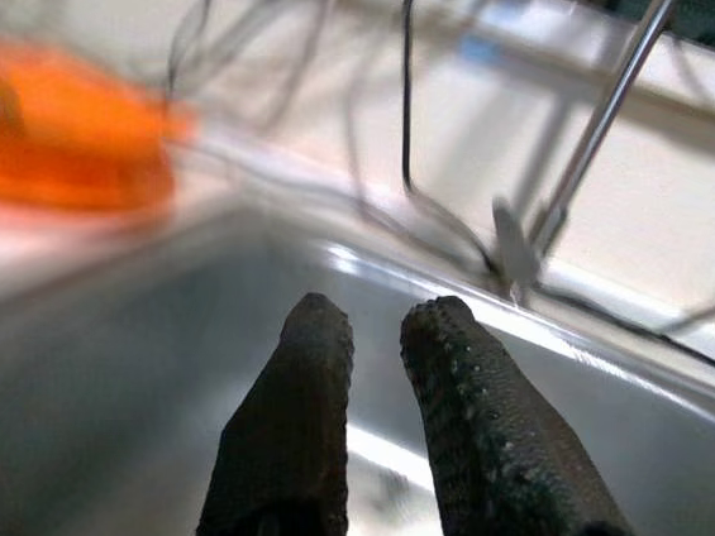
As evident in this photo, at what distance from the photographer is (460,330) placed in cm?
8.3

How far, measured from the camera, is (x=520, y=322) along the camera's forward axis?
1.375 ft

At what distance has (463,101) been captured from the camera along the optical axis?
0.47 metres

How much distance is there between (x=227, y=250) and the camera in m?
0.37

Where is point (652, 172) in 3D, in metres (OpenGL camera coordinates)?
(0.263, 0.085, -0.450)

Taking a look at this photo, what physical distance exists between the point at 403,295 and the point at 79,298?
0.820 feet

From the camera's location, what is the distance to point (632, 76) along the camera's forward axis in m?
0.38

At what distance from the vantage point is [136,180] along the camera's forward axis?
1.158 feet

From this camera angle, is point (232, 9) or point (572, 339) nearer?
point (572, 339)

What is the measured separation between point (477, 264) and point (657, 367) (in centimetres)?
17.2

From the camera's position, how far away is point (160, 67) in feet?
1.65

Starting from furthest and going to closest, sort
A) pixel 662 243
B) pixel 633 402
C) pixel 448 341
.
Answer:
pixel 662 243 > pixel 633 402 > pixel 448 341

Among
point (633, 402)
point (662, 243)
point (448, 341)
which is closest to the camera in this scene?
point (448, 341)

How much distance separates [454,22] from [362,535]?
0.43 metres

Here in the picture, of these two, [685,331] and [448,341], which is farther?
[685,331]

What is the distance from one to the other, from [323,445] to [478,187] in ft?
1.49

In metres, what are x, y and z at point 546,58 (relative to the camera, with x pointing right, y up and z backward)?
(0.161, 0.179, -0.431)

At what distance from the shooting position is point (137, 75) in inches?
20.10

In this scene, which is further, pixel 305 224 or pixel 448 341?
pixel 305 224

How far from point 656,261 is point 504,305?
16.6 centimetres

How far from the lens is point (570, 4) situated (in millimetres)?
404

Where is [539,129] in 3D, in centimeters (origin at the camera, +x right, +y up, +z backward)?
(16.7, 12.7, -46.2)

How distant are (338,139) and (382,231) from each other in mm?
106
